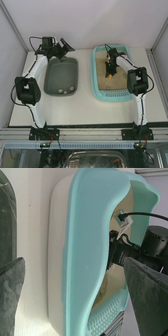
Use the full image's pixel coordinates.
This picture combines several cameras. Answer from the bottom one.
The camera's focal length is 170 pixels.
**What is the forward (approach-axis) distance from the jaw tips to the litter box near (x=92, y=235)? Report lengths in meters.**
0.13m

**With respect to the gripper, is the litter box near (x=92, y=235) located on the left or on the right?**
right

